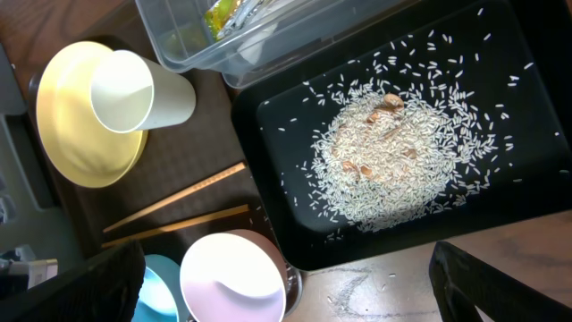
Question: Horizontally in the frame, is the hand to the right or left of the yellow plate @ (94, 155)?
Answer: Right.

Question: In the image, does the gripper appear to the left of the white bowl @ (233, 266)? (Y/N)
Answer: N.

Question: Say whether the black tray @ (529, 25) appears up or down from the yellow plate @ (94, 155) in the image.
Answer: Up.

Question: If the black tray @ (529, 25) is the reference, is the yellow plate @ (94, 155) farther from the camera or closer?
Answer: Farther.

Question: Horizontally, is the gripper to the left or right of the black tray @ (529, 25) in the frame?
Answer: Left.

Question: Measured from the white bowl @ (233, 266), is the yellow plate @ (94, 155) up or down in the camera frame?
Answer: Up.

Question: If the robot picked up the black tray @ (529, 25) and set it down at the white bowl @ (233, 266), would the object move farther from the camera or closer to the camera?
Answer: Farther.

